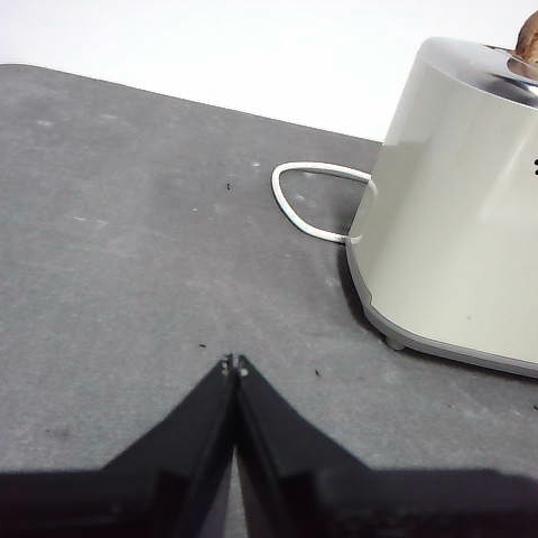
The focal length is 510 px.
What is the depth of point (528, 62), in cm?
31.8
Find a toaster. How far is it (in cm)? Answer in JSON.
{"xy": [463, 241], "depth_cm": 29.0}
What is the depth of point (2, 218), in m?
0.384
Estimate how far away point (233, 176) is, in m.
0.539
